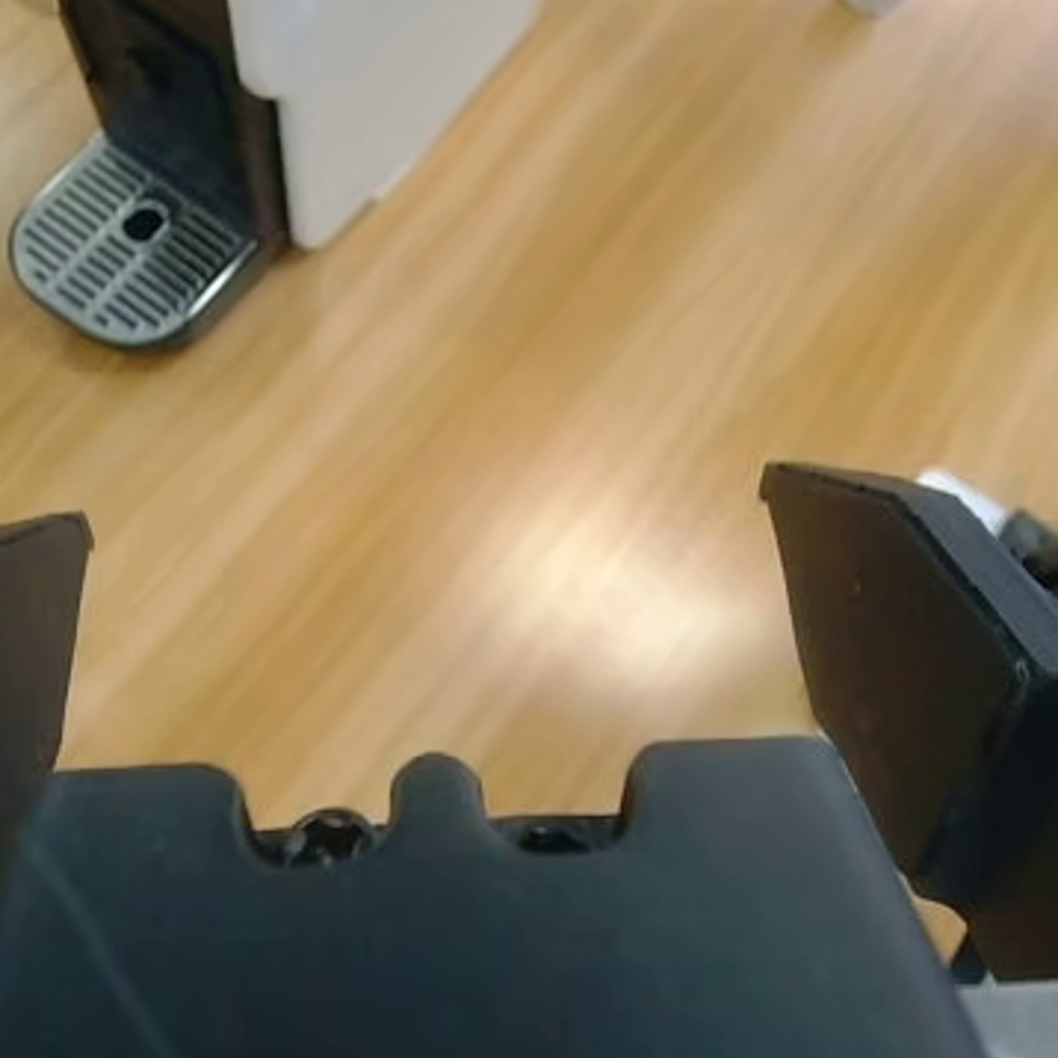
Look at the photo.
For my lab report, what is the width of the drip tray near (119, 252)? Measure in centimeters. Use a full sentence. The estimated width of the drip tray near (119, 252) is 8 cm.
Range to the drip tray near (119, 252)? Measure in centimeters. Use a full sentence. The estimated depth of the drip tray near (119, 252) from the camera is 35 cm.
